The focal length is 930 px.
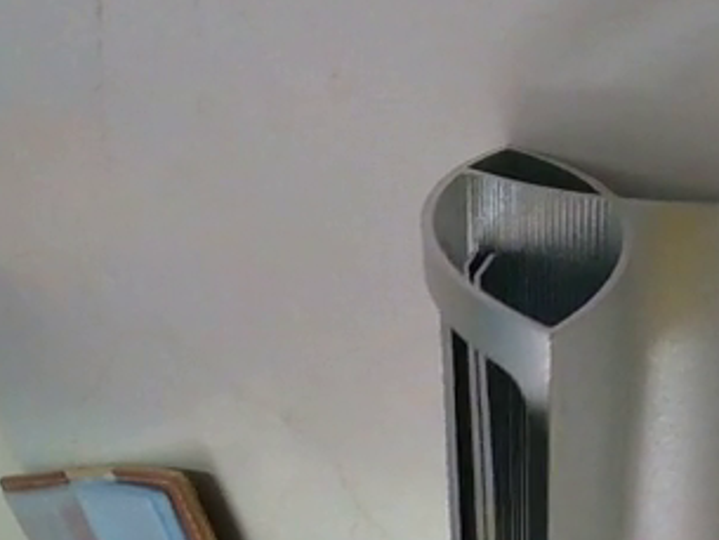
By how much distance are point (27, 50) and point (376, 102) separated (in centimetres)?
12.4

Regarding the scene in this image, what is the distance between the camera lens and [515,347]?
0.323ft

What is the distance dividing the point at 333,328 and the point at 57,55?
10.1 cm

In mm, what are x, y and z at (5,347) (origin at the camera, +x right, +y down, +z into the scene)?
(-120, 28, 334)

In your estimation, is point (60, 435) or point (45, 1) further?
point (60, 435)

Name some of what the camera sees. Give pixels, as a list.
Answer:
- credit card [491,491]

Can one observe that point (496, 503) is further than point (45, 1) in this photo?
No

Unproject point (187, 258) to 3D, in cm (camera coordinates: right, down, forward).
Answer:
(-3.9, -0.2, 21.9)

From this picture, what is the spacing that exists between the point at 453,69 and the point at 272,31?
4.3 cm

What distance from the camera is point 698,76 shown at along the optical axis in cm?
11.1

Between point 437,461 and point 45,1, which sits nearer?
point 437,461

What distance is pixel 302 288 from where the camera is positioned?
0.189 metres

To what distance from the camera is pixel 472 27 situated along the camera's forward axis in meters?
0.136

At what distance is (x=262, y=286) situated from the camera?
199 millimetres

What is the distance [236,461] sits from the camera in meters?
0.236

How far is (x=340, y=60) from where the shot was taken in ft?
0.521

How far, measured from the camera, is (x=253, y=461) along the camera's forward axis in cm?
22.9

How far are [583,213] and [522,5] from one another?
32 millimetres
